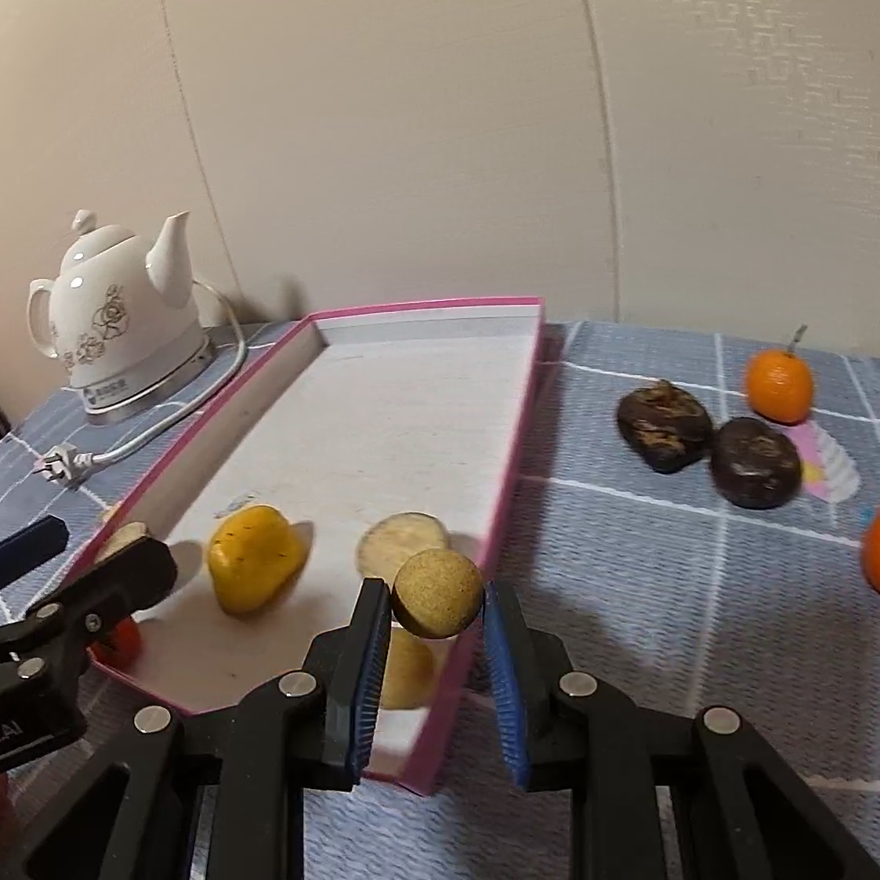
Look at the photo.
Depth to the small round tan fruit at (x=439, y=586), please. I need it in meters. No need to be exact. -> The depth is 0.11 m.
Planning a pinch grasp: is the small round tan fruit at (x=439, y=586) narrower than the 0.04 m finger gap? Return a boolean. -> True
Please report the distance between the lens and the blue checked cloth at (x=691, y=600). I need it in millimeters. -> Around 151 mm.
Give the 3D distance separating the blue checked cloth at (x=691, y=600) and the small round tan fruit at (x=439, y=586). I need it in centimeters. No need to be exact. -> Best guess: 10 cm.
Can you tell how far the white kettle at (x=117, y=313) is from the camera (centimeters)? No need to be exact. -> Approximately 32 cm.
